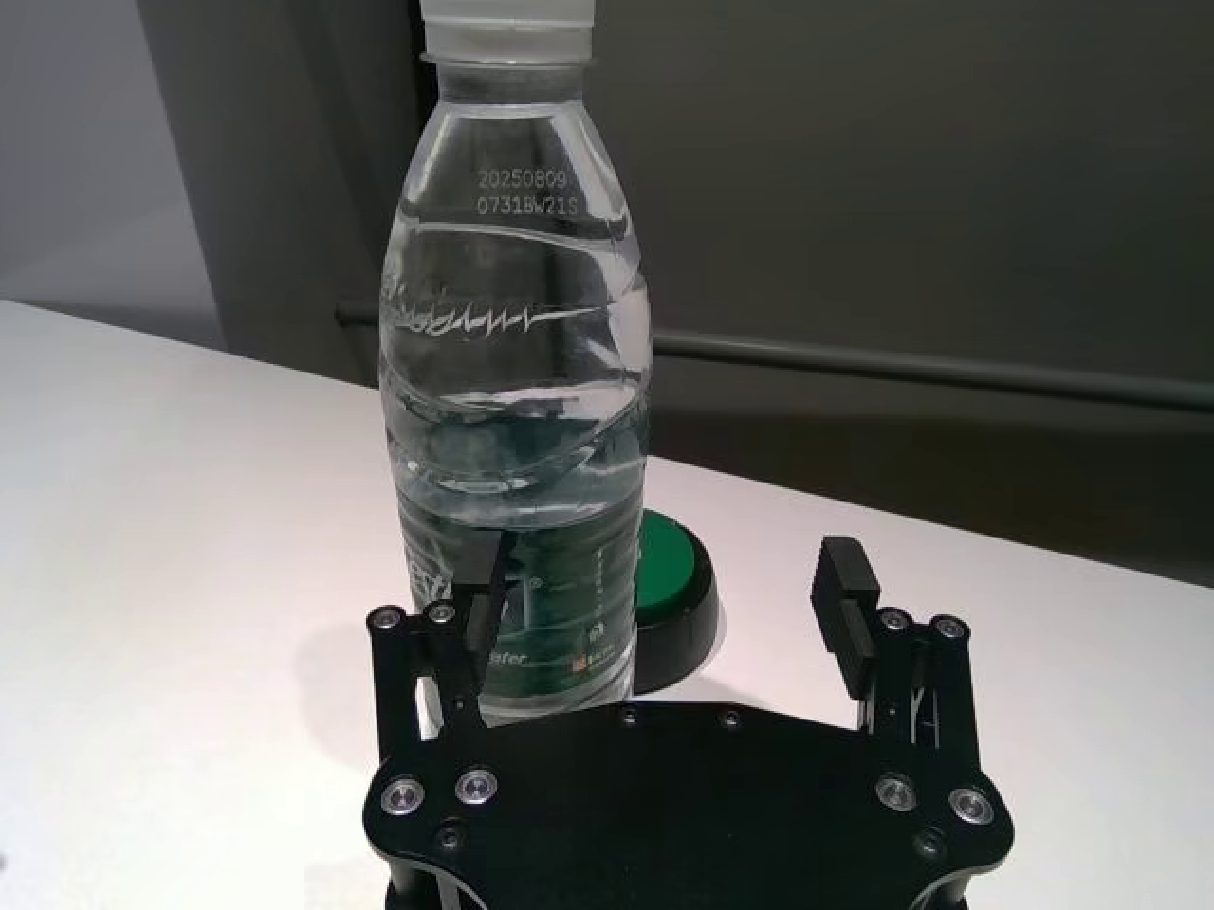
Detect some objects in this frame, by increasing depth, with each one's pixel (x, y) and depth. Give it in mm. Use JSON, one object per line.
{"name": "clear plastic water bottle", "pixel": [515, 357], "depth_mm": 135}
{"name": "green push button", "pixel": [678, 607], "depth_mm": 272}

